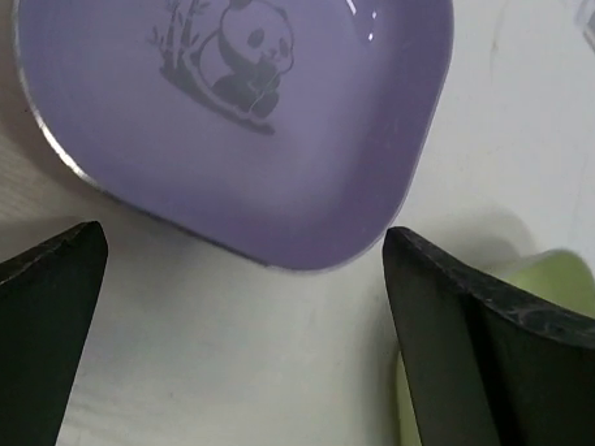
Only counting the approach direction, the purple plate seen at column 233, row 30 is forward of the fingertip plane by 8 centimeters.
